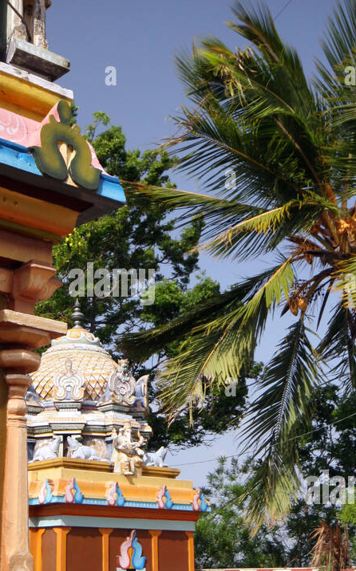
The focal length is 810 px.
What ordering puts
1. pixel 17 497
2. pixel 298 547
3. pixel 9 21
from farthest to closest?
pixel 298 547 > pixel 9 21 > pixel 17 497

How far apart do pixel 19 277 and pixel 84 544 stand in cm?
784

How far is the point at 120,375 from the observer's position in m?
14.1

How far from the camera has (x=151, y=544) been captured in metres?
12.0

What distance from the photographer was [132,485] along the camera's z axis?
1206 cm

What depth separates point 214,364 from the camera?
1030 centimetres

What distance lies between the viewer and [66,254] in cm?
1977

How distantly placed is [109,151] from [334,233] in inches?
462

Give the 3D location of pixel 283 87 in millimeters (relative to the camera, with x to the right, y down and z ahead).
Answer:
(1388, -2623, 11035)

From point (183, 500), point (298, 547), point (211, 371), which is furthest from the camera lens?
point (298, 547)

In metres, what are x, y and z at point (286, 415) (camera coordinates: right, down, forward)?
(1.38, 1.68, 10.48)

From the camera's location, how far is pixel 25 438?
13.0ft

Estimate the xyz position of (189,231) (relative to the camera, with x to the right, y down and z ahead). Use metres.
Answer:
(0.30, -1.46, 22.20)

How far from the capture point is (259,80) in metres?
11.1

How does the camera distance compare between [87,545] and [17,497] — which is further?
[87,545]

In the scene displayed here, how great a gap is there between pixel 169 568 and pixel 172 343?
342 cm

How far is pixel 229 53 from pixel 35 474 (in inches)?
256

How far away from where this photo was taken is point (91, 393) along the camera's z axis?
13786 mm

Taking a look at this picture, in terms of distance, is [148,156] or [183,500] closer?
[183,500]

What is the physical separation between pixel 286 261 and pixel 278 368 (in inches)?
56.1

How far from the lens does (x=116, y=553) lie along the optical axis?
1153 centimetres

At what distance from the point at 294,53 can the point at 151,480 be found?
654 cm

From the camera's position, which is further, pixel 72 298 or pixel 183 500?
pixel 72 298
